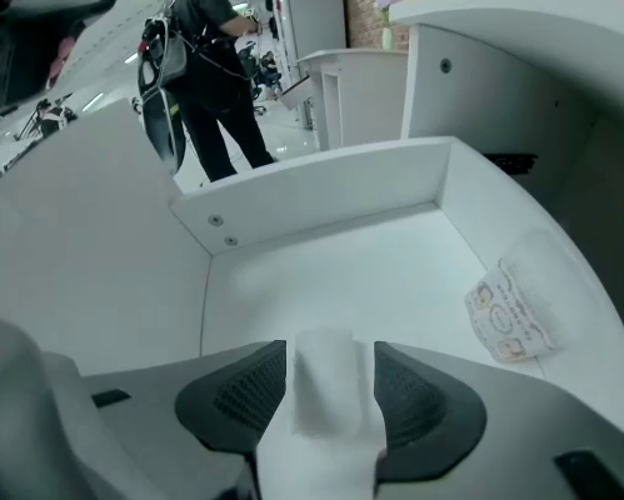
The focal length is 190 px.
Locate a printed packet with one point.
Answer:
(512,316)

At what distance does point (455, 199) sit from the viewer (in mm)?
164

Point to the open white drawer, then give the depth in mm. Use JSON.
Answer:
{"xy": [314, 196], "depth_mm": 173}

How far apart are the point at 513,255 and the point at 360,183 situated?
138 mm

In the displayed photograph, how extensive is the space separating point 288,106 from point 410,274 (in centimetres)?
153.8

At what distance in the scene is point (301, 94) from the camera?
44.74 inches

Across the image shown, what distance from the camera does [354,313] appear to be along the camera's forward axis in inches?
6.07

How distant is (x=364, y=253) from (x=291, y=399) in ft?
0.471

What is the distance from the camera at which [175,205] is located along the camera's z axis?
0.503 feet

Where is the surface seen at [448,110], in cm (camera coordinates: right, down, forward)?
(13.9, -14.9, 14.1)

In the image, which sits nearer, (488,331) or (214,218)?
(488,331)

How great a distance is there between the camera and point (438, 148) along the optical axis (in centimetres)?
14.6

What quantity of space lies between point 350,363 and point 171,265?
172 mm

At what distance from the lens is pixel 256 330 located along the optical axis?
16.1cm

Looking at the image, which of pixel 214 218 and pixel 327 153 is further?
pixel 214 218

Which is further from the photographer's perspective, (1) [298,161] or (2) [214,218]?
(2) [214,218]

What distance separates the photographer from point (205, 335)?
0.166 meters

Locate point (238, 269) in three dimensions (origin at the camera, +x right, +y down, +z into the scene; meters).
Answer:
(-0.078, 0.020, 0.195)

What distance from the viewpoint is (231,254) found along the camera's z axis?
20.5 cm
